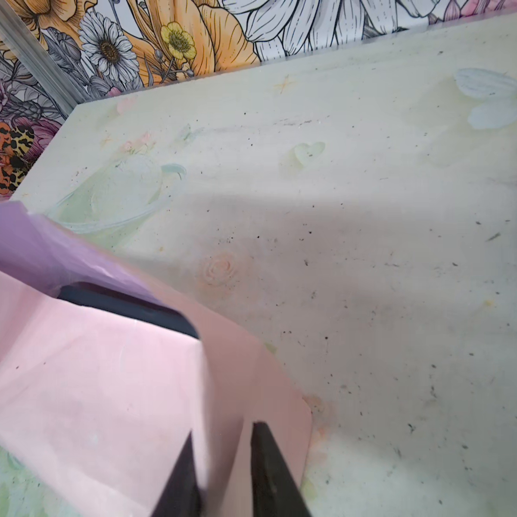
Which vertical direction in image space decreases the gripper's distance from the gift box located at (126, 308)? up
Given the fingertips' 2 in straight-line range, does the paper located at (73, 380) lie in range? no
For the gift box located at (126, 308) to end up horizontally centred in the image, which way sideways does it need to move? right
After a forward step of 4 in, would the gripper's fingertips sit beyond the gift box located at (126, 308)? yes
